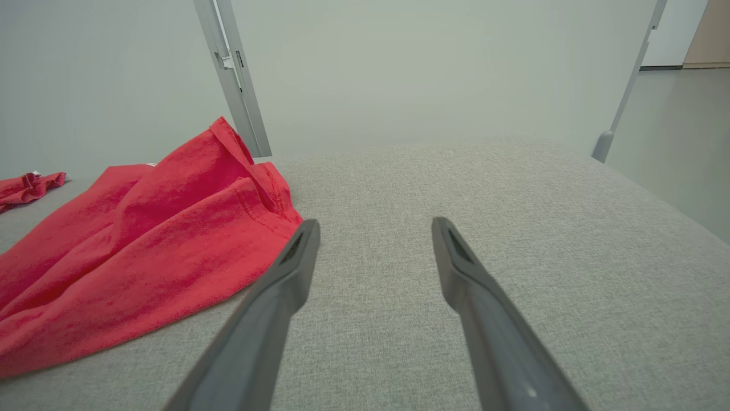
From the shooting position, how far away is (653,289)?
0.204 meters

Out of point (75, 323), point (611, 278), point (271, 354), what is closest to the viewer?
point (271, 354)

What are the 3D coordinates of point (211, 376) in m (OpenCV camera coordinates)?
(-0.029, 0.033, 0.053)

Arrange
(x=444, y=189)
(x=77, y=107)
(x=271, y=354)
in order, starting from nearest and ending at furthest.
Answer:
(x=271, y=354), (x=444, y=189), (x=77, y=107)

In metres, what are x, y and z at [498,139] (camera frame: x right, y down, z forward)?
(0.227, -0.110, 0.469)

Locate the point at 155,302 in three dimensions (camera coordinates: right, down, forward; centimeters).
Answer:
(-15.4, 7.2, 20.2)

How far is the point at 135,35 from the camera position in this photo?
1.950 feet

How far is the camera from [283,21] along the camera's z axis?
23.48 inches

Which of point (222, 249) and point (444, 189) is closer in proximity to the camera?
point (222, 249)

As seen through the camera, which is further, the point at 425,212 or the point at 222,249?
the point at 425,212

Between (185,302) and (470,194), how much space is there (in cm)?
28.6

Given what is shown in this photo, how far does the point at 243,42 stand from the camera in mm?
615

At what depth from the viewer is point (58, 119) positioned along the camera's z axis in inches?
26.79

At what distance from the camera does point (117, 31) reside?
587 mm

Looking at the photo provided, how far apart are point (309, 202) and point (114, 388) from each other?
0.702 ft

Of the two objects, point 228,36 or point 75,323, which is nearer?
point 75,323

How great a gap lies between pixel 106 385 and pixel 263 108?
643 millimetres

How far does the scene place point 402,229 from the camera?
0.271 metres

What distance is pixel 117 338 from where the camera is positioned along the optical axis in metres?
0.187

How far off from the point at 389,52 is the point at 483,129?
12.82 inches

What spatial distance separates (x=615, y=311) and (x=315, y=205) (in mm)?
273

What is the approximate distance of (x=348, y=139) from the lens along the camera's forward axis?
2.474 feet

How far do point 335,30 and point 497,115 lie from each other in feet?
1.506
